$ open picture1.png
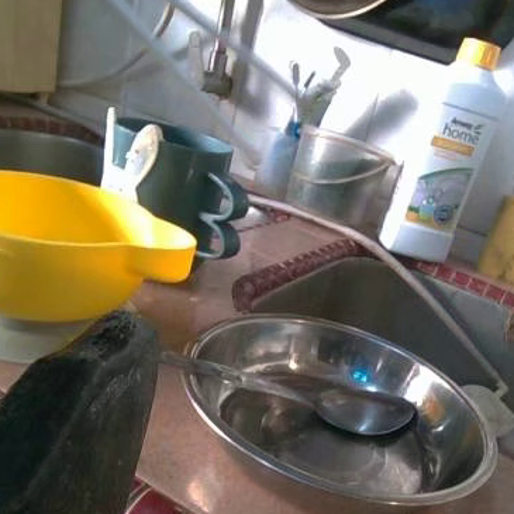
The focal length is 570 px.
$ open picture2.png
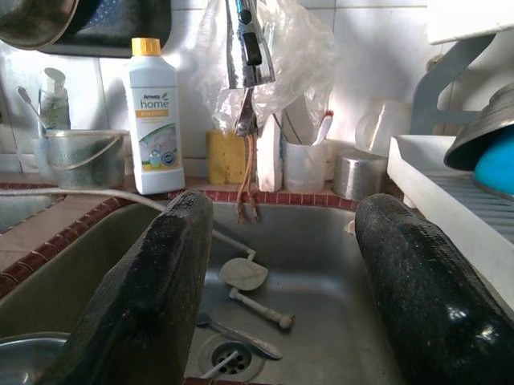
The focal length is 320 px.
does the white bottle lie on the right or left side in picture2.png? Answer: Left.
